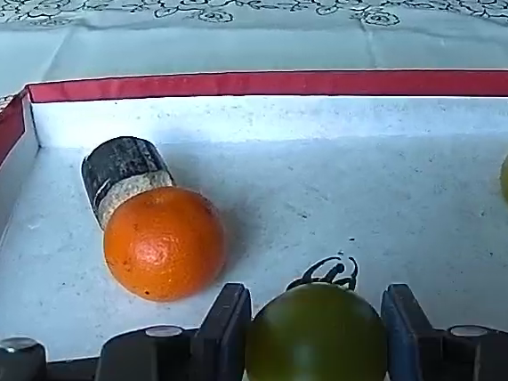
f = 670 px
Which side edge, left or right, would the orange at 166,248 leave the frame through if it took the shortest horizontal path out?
Left.
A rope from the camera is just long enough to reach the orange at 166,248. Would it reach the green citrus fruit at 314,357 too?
Yes.
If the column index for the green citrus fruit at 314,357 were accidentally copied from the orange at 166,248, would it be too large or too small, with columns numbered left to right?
Too small.
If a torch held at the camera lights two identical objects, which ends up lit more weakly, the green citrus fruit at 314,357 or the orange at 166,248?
The orange.
